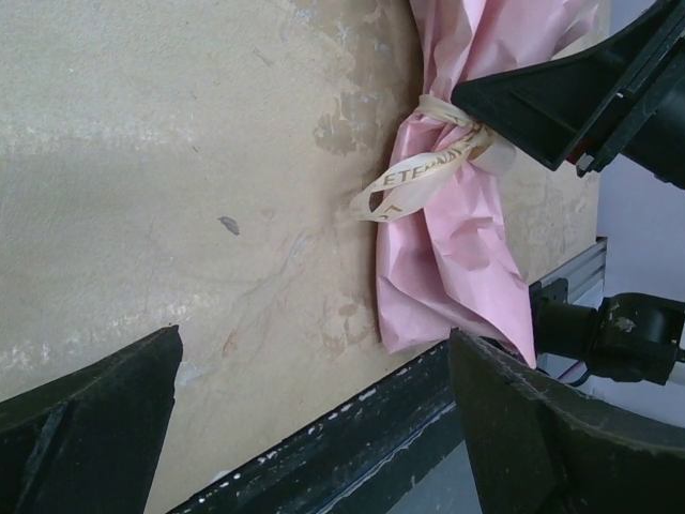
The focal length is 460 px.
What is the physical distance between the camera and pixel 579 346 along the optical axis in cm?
49.8

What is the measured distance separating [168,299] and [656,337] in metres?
0.45

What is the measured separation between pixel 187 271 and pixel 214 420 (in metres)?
0.09

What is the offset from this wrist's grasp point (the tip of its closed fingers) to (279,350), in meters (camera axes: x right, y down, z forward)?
(-0.029, 0.031, 0.130)

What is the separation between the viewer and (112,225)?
0.20 meters

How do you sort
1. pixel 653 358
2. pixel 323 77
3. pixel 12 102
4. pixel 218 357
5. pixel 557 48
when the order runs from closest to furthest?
pixel 12 102 → pixel 218 357 → pixel 323 77 → pixel 557 48 → pixel 653 358

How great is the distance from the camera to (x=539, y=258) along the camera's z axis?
0.57 metres

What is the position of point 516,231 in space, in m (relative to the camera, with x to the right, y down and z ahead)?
(0.193, -0.028, 0.511)

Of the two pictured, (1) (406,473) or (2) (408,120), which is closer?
(2) (408,120)

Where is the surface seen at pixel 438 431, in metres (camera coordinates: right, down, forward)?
(0.087, 0.158, 0.415)

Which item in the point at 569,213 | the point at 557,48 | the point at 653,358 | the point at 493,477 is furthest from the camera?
the point at 569,213

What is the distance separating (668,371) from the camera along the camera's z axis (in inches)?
16.99

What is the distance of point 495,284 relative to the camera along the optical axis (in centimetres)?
30.6

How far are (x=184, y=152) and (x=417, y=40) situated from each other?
210mm

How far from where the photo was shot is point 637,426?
0.07m

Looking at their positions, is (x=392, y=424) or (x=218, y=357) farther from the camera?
(x=392, y=424)

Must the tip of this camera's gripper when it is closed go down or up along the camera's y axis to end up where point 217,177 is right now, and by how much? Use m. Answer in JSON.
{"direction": "up", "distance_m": 0.066}

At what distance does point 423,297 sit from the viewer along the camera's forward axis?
0.33m

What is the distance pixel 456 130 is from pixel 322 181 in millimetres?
98

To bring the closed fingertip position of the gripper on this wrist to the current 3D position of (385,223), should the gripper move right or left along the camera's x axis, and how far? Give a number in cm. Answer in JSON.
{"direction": "right", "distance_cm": 3.8}

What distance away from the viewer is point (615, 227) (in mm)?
746

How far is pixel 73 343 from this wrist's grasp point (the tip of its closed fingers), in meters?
0.12

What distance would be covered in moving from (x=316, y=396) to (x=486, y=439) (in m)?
0.21

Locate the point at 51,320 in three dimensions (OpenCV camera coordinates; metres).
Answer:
(-0.119, 0.026, 0.186)

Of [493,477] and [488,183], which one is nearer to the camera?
[493,477]

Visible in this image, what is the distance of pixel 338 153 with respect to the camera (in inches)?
11.61

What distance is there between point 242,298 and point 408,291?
12.3 centimetres
